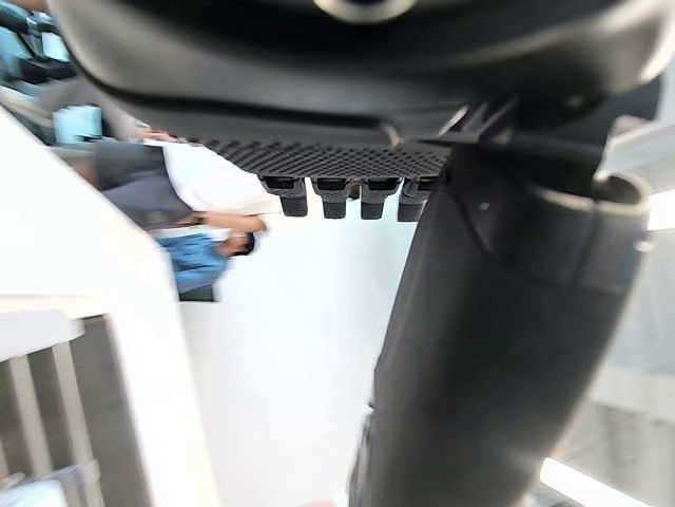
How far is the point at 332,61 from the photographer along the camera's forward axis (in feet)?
0.128

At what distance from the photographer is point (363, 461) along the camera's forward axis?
0.253ft

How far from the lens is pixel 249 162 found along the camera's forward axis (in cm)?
8.3

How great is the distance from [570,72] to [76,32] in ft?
0.202

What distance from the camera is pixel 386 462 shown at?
0.208 feet

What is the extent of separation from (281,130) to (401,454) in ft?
0.203

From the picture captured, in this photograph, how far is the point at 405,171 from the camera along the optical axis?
0.082 m

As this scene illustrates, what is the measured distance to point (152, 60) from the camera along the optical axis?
1.57 inches

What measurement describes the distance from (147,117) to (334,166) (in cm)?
4.4

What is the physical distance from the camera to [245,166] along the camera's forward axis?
0.087m

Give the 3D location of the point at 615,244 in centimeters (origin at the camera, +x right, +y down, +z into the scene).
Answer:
(3.5, -0.3, 4.3)

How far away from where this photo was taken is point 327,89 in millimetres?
42

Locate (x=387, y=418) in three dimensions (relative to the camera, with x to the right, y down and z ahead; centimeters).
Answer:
(0.6, 3.0, 6.2)

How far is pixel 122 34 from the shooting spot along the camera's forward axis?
0.122 ft

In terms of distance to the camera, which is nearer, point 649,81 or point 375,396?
point 649,81

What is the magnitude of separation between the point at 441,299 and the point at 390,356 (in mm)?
18

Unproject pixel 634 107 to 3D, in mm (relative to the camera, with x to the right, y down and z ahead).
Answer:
(38, -22, 43)

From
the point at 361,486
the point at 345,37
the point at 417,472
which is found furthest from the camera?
the point at 361,486

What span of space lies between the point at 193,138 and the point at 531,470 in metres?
0.083

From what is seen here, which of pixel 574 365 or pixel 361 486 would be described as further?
pixel 361 486

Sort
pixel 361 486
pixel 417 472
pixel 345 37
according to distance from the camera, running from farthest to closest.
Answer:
pixel 361 486
pixel 417 472
pixel 345 37

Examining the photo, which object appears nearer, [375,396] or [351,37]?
[351,37]
